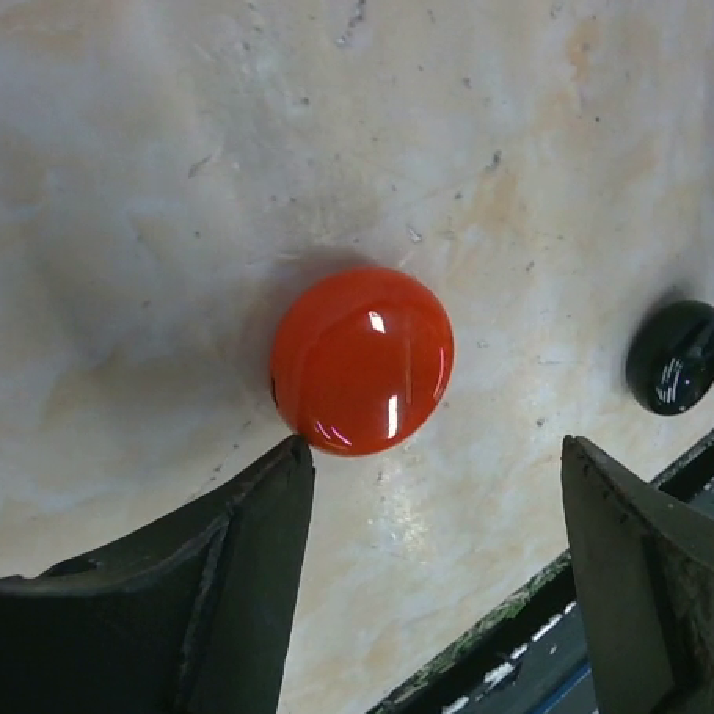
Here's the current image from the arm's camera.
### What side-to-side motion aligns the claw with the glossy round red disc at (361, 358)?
left: 18 millimeters

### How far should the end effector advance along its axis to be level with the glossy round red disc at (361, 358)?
13 millimeters

